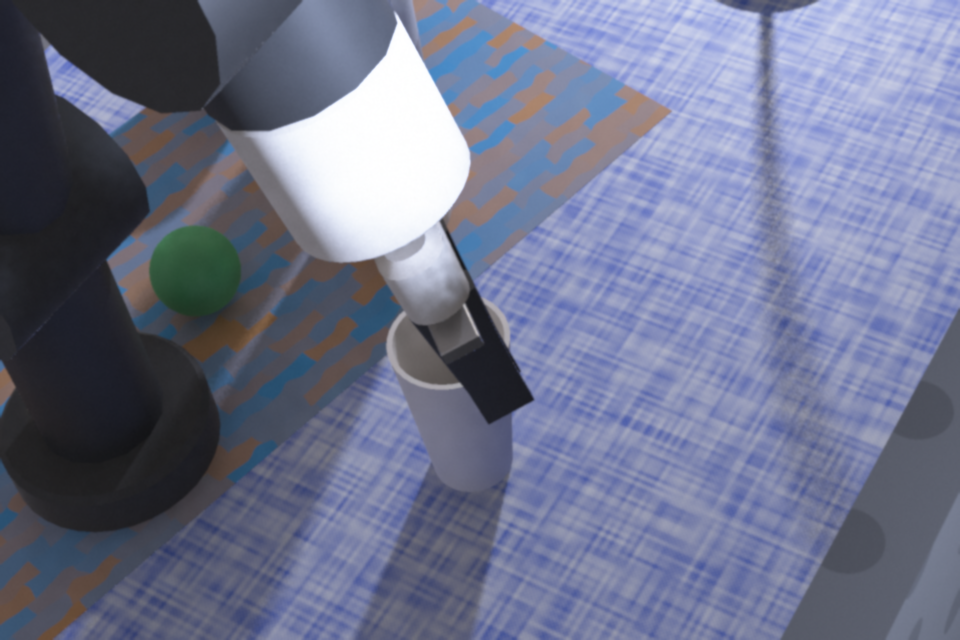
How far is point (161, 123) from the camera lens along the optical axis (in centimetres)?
121.6

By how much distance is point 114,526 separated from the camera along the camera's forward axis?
0.995m

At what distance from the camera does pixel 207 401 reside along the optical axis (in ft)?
3.326

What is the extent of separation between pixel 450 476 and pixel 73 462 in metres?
0.216

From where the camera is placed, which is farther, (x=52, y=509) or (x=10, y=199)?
(x=52, y=509)

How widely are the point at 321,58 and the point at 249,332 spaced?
54.2 centimetres

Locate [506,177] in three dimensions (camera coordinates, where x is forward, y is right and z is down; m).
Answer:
(1.144, 0.017, -0.094)

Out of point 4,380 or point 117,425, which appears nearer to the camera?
point 117,425

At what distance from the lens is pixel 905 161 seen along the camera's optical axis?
1.112m

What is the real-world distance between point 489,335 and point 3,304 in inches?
11.24

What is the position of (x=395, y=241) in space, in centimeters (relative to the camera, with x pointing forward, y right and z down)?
(61.3, -3.0, -2.8)

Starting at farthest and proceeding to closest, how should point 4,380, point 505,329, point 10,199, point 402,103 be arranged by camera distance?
1. point 4,380
2. point 505,329
3. point 10,199
4. point 402,103

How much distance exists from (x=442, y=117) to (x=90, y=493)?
0.451 meters

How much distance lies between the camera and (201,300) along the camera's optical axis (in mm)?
1065

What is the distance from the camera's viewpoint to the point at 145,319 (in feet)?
3.617

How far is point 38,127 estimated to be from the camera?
2.623 ft

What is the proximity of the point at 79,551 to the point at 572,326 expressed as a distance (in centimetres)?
31.9

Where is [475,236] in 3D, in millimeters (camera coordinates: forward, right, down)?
(1114, -3, -53)

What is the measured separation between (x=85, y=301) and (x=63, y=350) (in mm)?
31

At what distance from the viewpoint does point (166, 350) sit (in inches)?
40.87

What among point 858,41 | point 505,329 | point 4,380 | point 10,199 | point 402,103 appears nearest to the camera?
point 402,103

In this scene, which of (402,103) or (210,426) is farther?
(210,426)

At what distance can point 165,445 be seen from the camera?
39.10 inches
